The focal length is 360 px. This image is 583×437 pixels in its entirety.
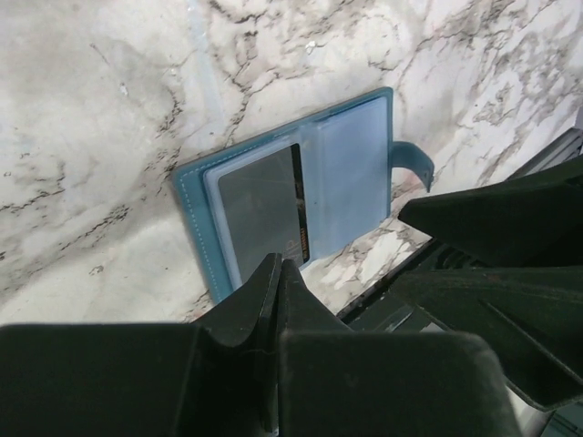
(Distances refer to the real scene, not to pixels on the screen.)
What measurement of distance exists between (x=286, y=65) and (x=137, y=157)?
8.8cm

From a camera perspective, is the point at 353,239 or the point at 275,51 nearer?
the point at 275,51

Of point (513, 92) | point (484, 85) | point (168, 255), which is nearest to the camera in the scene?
point (168, 255)

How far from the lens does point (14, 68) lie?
0.118m

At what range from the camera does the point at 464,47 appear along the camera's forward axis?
11.07 inches

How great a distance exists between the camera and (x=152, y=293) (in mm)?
186

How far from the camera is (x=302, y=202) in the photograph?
216 mm

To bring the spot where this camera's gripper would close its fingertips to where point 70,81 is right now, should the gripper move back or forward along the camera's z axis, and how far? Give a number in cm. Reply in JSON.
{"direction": "back", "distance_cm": 2.1}

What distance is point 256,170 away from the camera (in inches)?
7.25

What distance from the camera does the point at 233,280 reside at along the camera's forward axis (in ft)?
0.681

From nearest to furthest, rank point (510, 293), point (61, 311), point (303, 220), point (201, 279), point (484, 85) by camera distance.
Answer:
point (510, 293)
point (61, 311)
point (201, 279)
point (303, 220)
point (484, 85)

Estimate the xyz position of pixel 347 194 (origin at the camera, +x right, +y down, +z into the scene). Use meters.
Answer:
(0.036, -0.019, 0.241)

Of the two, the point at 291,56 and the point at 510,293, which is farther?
the point at 291,56

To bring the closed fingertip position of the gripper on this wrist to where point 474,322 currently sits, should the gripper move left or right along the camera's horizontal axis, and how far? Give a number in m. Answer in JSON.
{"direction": "right", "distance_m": 0.083}

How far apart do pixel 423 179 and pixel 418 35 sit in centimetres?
9.8

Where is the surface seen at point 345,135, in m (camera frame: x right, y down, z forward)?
(0.032, -0.053, 0.218)

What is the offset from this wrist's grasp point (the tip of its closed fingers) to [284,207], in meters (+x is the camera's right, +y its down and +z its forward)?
(0.001, -0.028, 0.059)

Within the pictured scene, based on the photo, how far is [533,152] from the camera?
0.484 meters

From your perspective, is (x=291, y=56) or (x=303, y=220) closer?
(x=291, y=56)

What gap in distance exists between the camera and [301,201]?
0.215 meters

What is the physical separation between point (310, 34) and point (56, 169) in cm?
13.6

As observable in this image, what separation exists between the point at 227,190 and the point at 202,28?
0.237ft

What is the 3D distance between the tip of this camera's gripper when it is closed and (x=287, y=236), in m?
0.070

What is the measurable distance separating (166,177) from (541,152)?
54.7 centimetres

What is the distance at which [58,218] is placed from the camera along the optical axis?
0.471ft

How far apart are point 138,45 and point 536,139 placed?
51.3 cm

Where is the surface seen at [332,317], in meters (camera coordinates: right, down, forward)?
(0.009, 0.022, 0.085)
